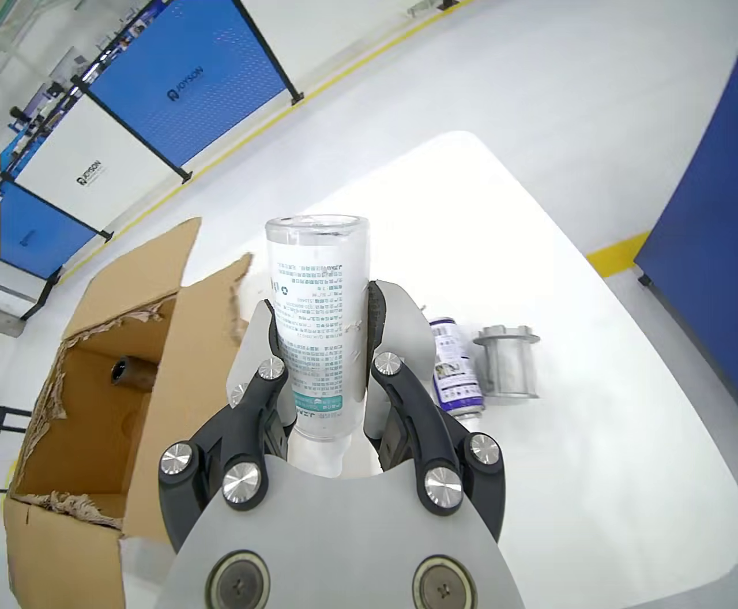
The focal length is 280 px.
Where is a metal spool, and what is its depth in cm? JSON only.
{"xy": [508, 362], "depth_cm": 25.1}
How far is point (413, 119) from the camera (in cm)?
167.1
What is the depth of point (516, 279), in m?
0.32
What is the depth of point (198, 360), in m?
0.26
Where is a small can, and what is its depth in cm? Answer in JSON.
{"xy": [454, 369], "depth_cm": 26.1}
